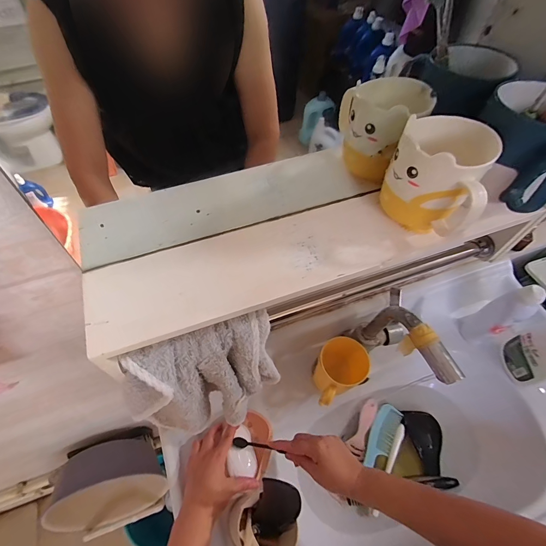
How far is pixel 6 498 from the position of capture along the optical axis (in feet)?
2.53

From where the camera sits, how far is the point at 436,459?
652 mm

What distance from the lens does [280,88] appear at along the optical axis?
2441 millimetres

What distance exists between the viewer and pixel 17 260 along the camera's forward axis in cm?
25.2

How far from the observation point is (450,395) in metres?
0.69

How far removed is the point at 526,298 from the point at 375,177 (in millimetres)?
403

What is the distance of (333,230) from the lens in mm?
341

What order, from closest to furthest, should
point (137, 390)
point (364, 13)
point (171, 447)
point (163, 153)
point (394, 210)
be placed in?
point (137, 390) < point (394, 210) < point (171, 447) < point (163, 153) < point (364, 13)

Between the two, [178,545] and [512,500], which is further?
[512,500]

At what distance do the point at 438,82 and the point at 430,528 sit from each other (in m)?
0.51

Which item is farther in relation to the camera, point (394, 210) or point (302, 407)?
point (302, 407)

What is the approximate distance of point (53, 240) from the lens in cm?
25.0

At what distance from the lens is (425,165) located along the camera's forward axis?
0.28 metres

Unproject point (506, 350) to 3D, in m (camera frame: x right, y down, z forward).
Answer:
(0.467, 0.158, 0.667)

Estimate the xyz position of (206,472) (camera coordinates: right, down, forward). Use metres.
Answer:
(-0.104, 0.304, 0.453)

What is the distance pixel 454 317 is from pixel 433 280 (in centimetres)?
10.6

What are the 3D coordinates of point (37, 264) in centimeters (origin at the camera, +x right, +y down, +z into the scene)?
(-22.0, -0.8, 26.4)

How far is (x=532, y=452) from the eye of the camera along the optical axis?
0.61m

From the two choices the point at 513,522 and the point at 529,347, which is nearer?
the point at 513,522

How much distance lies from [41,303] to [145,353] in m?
0.13

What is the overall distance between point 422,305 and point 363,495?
403 millimetres

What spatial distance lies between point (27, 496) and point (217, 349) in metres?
1.00

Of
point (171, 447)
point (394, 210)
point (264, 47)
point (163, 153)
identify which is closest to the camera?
point (394, 210)
